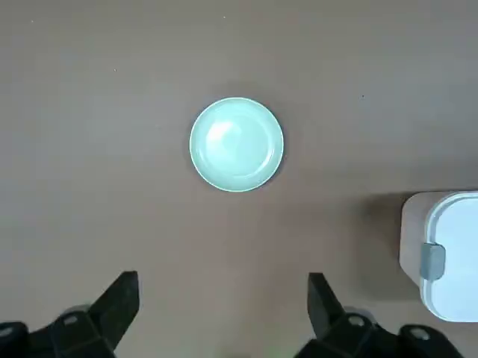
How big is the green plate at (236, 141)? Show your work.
Actual size ≈ 19.8 cm
Edges: (236, 98), (236, 191)
Size in the image = 191 - 98 = 93 px
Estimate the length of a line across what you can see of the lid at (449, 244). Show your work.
Actual size ≈ 22.8 cm
Edges: (449, 196), (449, 320)
Size in the image = 320 - 196 = 124 px
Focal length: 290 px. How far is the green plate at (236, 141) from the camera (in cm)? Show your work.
Depth = focal length * actual size / size in the image = 290 * 19.8 / 93 = 61.7 cm
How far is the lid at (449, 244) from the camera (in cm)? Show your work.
Depth = focal length * actual size / size in the image = 290 * 22.8 / 124 = 53.3 cm
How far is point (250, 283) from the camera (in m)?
0.68
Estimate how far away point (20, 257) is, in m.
0.70
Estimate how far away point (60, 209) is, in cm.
67.5
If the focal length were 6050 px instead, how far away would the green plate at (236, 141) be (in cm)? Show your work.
Depth = focal length * actual size / size in the image = 6050 * 19.8 / 93 = 1288.1 cm
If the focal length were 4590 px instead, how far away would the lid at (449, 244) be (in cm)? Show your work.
Depth = focal length * actual size / size in the image = 4590 * 22.8 / 124 = 844.0 cm
